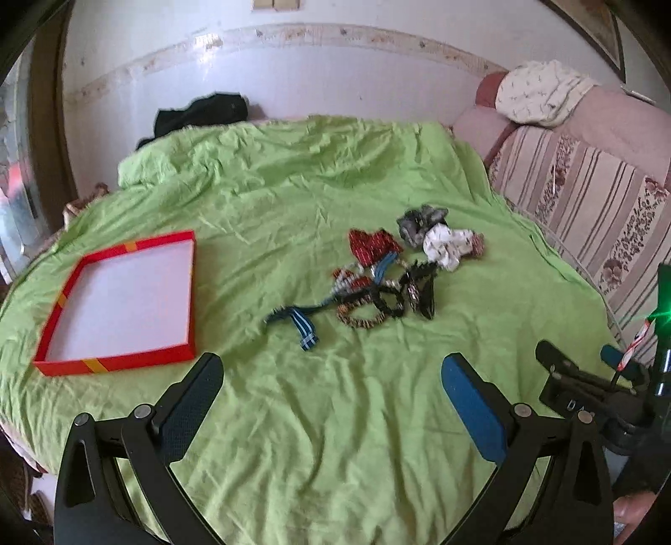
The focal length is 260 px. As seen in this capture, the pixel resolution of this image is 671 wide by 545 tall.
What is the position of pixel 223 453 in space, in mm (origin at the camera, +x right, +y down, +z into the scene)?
(-94, 147, 169)

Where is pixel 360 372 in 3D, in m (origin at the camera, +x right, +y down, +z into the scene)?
(0.027, 0.093, 0.249)

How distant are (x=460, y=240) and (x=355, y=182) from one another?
0.352 m

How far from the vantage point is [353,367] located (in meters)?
0.251

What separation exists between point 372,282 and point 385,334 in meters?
0.092

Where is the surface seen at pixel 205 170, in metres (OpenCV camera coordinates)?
(-0.346, -0.298, 0.589)

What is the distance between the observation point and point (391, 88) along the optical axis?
746 mm

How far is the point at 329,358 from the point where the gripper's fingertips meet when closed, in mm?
138

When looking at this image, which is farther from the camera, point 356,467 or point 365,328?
point 365,328

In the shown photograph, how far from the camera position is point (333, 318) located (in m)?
0.311

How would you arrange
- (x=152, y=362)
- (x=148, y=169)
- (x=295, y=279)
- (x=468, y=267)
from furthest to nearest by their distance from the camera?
(x=148, y=169) > (x=468, y=267) > (x=295, y=279) > (x=152, y=362)

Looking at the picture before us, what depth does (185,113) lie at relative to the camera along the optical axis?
617mm

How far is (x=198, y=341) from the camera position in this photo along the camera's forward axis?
0.264m

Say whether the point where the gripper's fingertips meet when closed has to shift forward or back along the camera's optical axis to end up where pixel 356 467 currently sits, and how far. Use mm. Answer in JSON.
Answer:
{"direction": "forward", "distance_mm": 40}

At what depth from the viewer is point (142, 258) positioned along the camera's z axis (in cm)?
36.7

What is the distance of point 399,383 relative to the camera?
23.7 centimetres

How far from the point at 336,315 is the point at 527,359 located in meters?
0.254

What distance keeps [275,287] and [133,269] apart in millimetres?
264

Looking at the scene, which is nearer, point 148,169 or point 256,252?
point 256,252

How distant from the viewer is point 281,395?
219 mm

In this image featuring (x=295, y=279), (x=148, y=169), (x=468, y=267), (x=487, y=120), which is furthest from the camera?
(x=487, y=120)

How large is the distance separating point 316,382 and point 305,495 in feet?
0.366

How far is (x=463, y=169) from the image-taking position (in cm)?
58.7

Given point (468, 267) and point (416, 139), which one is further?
point (416, 139)

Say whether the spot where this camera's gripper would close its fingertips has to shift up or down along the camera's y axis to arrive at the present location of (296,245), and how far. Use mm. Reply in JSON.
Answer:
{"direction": "up", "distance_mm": 94}

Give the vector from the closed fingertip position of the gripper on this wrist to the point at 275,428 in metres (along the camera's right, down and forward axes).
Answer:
(-0.050, 0.093, 0.063)

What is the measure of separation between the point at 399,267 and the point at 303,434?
293 mm
